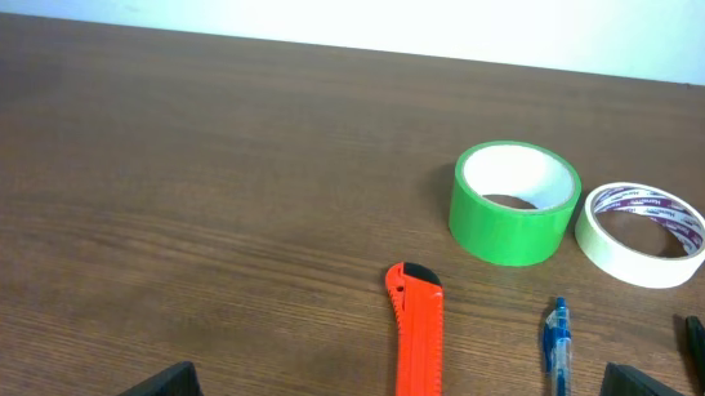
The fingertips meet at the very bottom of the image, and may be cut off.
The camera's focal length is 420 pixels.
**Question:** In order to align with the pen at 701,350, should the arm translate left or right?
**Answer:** right

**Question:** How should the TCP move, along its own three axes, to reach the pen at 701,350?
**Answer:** right: 17.8 cm; down: 9.8 cm; forward: 12.7 cm

